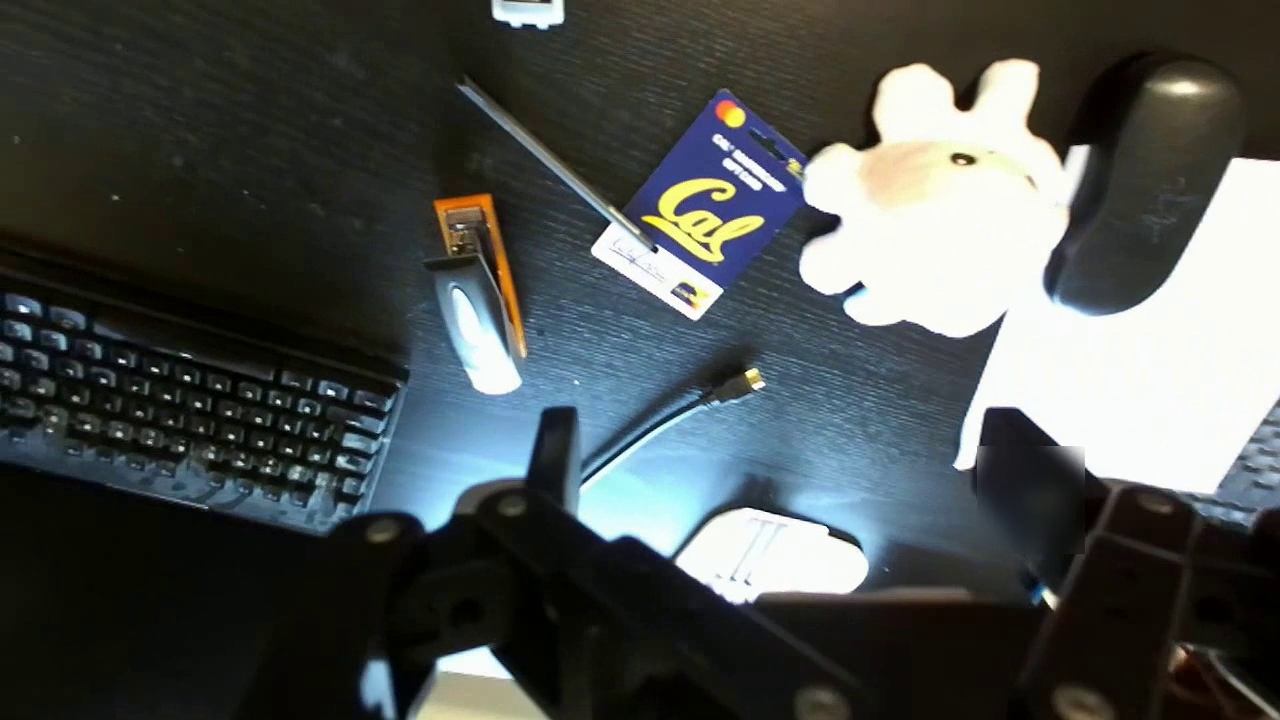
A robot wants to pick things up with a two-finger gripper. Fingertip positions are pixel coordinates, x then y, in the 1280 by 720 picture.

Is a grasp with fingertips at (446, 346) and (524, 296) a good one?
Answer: Yes

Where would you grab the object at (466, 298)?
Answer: [[438, 321], [524, 311]]

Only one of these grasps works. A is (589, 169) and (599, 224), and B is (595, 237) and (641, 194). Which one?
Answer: B

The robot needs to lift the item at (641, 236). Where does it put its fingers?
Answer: [[575, 218], [614, 176]]

